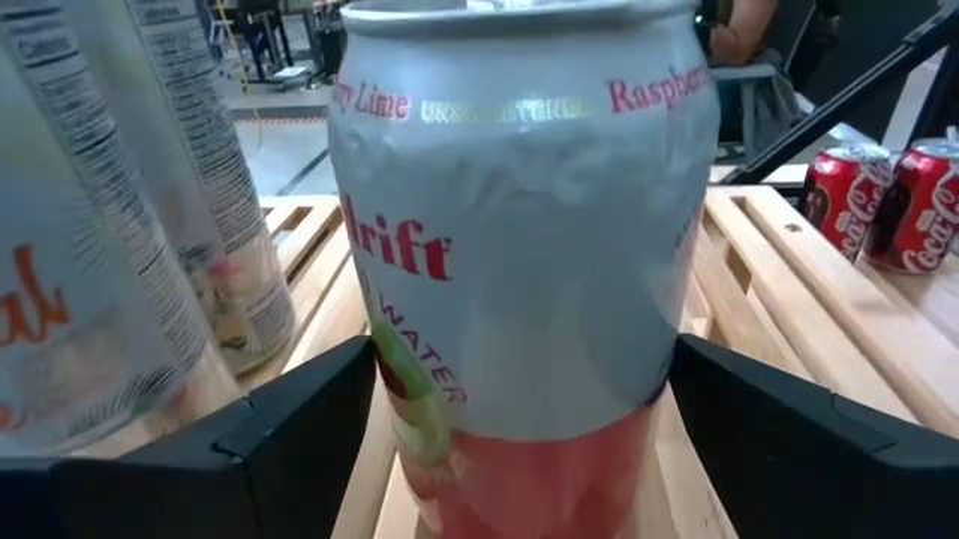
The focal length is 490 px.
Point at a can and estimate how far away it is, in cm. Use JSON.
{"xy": [510, 300], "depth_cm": 6.6}
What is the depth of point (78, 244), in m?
0.086
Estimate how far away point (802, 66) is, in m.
1.724
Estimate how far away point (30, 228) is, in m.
0.079
